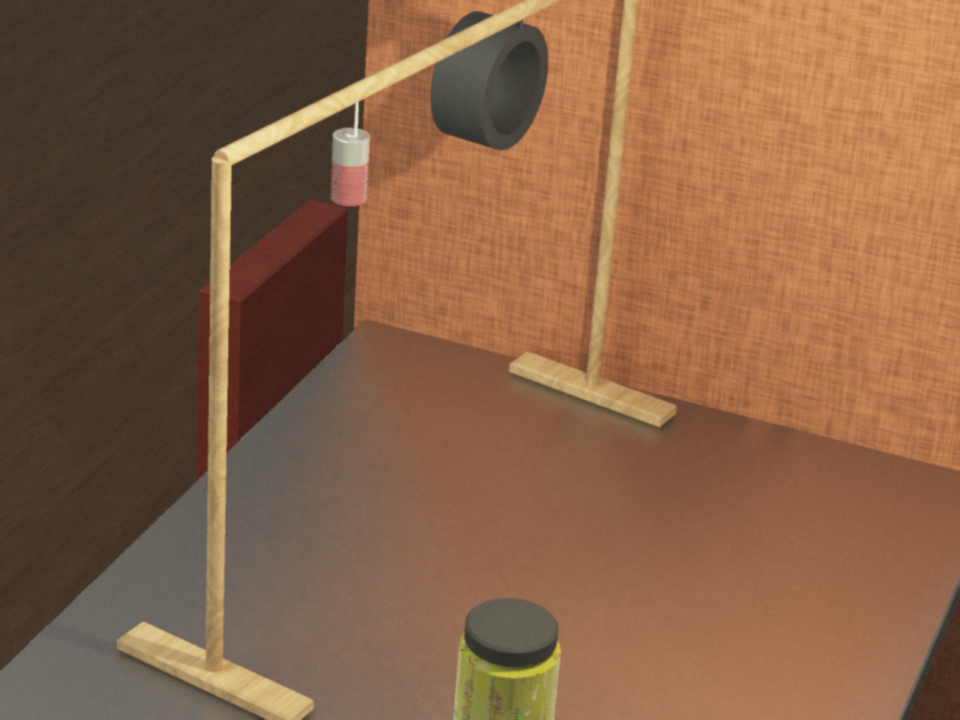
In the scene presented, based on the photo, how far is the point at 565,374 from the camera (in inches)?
85.53

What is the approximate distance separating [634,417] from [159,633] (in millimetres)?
542

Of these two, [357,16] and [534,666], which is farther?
[357,16]

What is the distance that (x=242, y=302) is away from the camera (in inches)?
124.02

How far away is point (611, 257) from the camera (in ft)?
6.879

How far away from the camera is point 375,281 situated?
224.5 cm

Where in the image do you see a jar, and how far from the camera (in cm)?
(507, 662), 155.0 cm

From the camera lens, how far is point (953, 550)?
1975 mm

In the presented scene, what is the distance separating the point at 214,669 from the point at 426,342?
57.2cm

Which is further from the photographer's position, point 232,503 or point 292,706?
point 232,503

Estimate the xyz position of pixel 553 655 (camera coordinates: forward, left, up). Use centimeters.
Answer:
(157.2, -4.9, -19.7)

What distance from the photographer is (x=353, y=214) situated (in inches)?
180.02

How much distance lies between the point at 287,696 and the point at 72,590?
5.725 ft

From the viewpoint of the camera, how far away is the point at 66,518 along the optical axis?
356.8cm

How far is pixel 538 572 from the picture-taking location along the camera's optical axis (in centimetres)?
190.4

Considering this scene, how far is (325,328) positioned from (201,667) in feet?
5.664

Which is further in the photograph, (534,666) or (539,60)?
(539,60)

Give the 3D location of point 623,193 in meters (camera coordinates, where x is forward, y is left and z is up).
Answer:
(2.102, -0.128, 0.148)
